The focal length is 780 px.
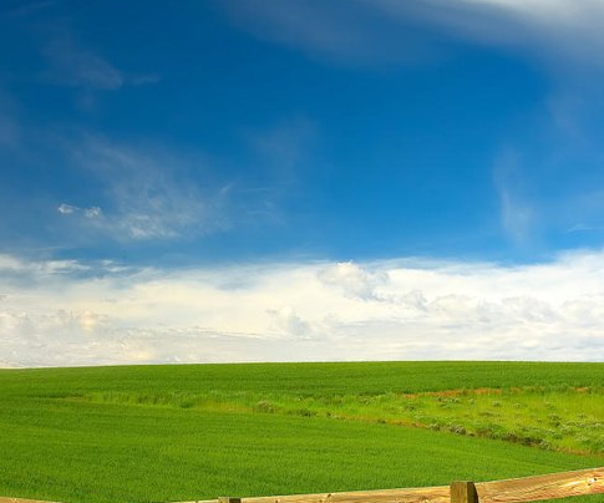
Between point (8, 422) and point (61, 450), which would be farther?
point (8, 422)

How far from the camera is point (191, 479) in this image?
23020 millimetres

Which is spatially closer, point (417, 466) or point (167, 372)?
point (417, 466)

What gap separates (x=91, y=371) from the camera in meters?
80.0

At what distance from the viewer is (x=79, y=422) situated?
122 feet

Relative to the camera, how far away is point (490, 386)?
53.4 meters

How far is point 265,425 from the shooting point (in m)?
37.0

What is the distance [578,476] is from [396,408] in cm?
4056

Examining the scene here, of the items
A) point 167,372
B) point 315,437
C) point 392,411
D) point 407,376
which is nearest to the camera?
point 315,437

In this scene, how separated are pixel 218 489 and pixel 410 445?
1243 cm

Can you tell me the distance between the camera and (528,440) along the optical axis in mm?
38308

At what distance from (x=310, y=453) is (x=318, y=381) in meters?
31.4

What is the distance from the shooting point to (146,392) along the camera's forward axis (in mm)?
52705

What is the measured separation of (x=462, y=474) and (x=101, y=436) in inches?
599

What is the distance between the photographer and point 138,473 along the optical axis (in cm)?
2380

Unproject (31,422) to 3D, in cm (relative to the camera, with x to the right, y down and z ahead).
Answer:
(-1232, 799, 3704)

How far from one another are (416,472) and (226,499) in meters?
18.0

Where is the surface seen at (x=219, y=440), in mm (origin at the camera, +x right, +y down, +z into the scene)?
(-3319, 7795, 32095)

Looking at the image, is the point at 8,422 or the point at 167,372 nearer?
the point at 8,422

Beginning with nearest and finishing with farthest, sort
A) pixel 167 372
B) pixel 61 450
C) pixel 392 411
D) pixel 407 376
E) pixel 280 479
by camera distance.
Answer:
1. pixel 280 479
2. pixel 61 450
3. pixel 392 411
4. pixel 407 376
5. pixel 167 372

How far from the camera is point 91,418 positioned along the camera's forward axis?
38507 mm

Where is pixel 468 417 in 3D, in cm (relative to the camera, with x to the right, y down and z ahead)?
(945, 947, 4299)

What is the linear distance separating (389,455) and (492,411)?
1779 centimetres
